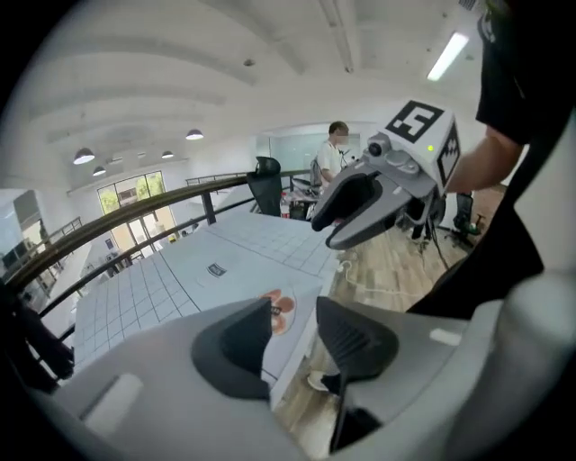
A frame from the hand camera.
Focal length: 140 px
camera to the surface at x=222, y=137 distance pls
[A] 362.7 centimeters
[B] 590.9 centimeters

[A] 362.7 centimeters

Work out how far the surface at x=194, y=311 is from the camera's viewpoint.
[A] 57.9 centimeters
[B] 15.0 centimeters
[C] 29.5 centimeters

[C] 29.5 centimeters

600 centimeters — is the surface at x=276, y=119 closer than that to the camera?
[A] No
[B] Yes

[B] Yes

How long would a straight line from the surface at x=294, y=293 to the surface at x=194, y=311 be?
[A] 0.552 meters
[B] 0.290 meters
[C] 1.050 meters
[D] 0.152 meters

[B] 0.290 meters

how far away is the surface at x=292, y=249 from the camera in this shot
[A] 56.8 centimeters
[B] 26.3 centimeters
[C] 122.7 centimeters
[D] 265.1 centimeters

[A] 56.8 centimeters

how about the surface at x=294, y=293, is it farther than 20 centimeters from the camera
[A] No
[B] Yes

[B] Yes

